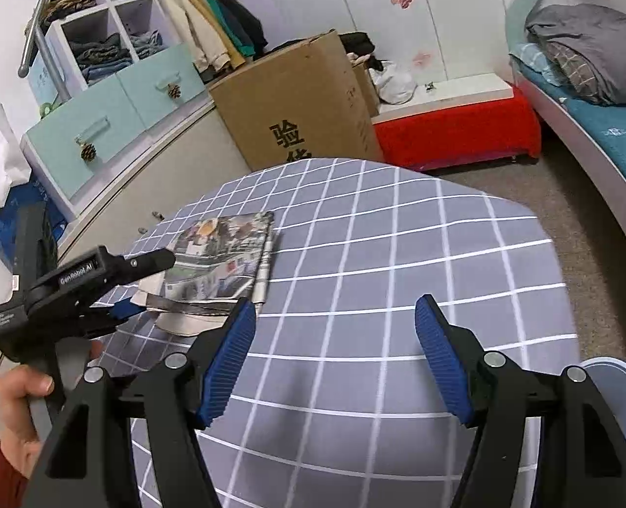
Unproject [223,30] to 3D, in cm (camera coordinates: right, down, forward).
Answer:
(-39.0, -90.0, 94.9)

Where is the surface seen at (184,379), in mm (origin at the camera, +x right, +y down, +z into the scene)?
(-37, 36, 75)

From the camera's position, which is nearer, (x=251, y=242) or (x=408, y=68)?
(x=251, y=242)

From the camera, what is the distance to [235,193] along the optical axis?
15.91 inches

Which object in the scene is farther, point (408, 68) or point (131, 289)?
point (408, 68)

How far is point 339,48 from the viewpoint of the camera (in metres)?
0.930

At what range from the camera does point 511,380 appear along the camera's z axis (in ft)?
0.211

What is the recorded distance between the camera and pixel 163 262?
22.4 centimetres

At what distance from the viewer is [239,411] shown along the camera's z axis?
0.170 m

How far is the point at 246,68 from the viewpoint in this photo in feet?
2.906

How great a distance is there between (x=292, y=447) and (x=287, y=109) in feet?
3.222

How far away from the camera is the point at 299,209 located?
0.302 meters

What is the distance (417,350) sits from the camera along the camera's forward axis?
153 millimetres

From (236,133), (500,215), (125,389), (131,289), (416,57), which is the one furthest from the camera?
(416,57)

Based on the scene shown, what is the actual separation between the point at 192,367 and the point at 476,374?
0.266ft

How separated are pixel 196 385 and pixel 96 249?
16.0 centimetres

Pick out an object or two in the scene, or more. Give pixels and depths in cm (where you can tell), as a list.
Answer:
- grey duvet [623, 55]
- cardboard box [300, 108]: 91.3 cm
- crumpled beige paper [177, 321]: 24.6 cm
- folded newspaper [221, 260]: 25.0 cm
- red bench [456, 133]: 114.8 cm
- grey checked table [383, 275]: 20.1 cm

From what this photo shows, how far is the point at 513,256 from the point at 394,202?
0.374ft
